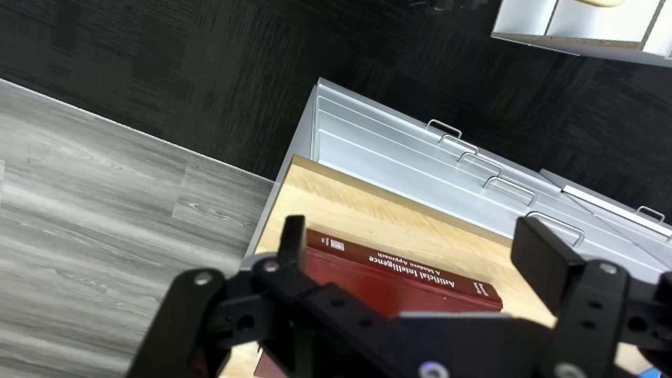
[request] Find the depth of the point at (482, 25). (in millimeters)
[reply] About 1176 mm
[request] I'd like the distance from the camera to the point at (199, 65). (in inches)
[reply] About 46.6 in
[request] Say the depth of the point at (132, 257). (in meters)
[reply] About 1.457 m
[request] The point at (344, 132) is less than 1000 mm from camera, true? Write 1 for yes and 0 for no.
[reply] 1
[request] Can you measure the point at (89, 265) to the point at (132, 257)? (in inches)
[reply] About 6.6 in
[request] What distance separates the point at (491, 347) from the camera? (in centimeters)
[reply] About 8.6 cm
